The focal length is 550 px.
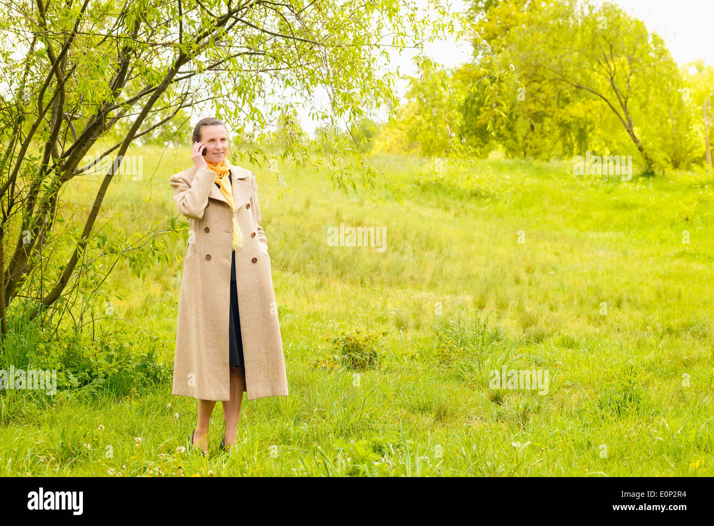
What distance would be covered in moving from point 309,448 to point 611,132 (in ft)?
76.5

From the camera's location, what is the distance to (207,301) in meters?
3.55

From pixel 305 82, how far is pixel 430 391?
3.01 metres

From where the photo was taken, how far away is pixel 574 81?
20.8 metres

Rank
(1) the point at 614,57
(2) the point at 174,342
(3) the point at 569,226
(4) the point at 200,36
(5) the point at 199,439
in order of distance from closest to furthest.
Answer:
1. (5) the point at 199,439
2. (4) the point at 200,36
3. (2) the point at 174,342
4. (3) the point at 569,226
5. (1) the point at 614,57

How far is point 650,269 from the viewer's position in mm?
10875

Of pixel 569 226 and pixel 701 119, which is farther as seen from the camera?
pixel 701 119

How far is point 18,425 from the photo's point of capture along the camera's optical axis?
4.11m

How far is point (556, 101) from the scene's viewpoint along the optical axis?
25016mm

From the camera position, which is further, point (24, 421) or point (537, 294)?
point (537, 294)

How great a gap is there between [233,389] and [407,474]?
1.31m

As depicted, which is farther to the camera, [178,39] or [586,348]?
[586,348]

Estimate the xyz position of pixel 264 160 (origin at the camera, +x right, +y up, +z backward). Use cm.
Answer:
(-87, 96, -517)

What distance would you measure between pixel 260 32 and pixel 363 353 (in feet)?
11.7

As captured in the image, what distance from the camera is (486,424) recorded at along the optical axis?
4500 millimetres

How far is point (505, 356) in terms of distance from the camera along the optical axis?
20.0ft

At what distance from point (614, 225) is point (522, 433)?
42.7 feet

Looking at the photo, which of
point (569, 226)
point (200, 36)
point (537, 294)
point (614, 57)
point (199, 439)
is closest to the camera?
point (199, 439)

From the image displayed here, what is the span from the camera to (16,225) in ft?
17.7

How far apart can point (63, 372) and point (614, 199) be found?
16509mm

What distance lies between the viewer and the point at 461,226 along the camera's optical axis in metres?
15.3

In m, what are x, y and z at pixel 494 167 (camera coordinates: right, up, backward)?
(5.73, 4.00, -22.98)

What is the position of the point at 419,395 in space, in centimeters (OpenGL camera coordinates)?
(57, -119, -496)
